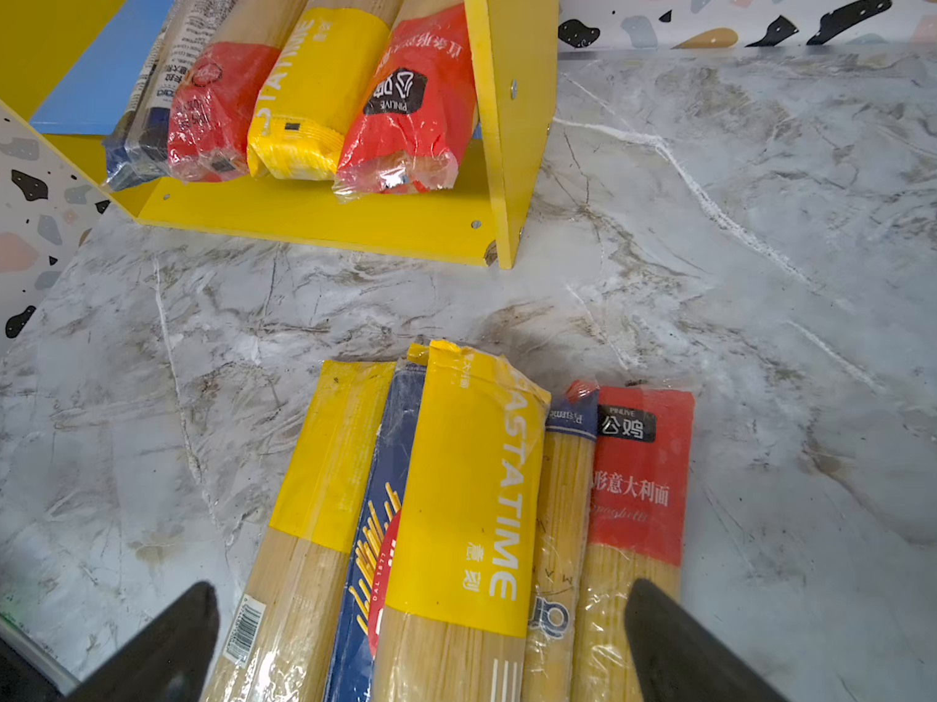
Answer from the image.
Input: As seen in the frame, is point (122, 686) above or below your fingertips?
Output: Below.
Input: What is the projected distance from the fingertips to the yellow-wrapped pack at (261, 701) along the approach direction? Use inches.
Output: Approx. 3.6 in.
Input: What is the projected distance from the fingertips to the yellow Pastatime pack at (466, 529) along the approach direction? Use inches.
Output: Approx. 4.2 in.
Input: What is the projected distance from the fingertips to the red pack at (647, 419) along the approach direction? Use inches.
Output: Approx. 6.5 in.
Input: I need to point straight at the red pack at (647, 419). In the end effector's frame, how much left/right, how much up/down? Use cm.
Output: Right 15.1 cm and down 6.7 cm.
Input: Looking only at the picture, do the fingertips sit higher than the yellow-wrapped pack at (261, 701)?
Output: Yes.
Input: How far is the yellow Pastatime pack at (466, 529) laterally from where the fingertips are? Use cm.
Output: Right 2.7 cm.
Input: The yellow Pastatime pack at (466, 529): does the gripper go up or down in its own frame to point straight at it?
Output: Down.
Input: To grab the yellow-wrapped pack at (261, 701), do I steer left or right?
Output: Left.
